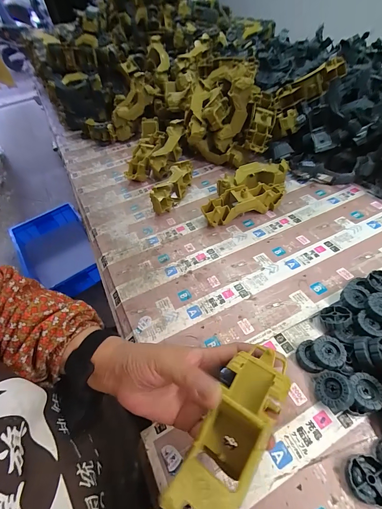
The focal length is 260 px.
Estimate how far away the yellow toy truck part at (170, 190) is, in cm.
60.8
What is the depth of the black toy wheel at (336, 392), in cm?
30.0
